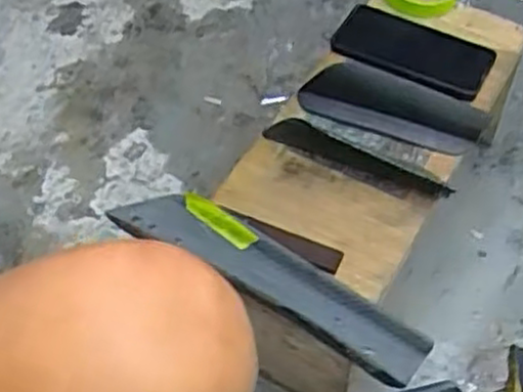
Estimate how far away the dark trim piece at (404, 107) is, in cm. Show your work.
Edges: (307, 81), (482, 140)
True span ≈ 18.2 cm
Span in the image = √((482 − 307)² + (140 − 81)²) = 185 px
Focal length ≈ 760 px
Distance = focal length × true span ÷ span in the image = 760 × 18.2 ÷ 185 = 74.8 cm
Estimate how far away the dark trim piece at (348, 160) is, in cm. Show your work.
Edges: (273, 124), (442, 197)
True span ≈ 17.1 cm
Span in the image = √((442 − 273)² + (197 − 124)²) = 184 px
Distance = focal length × true span ÷ span in the image = 760 × 17.1 ÷ 184 = 70.6 cm
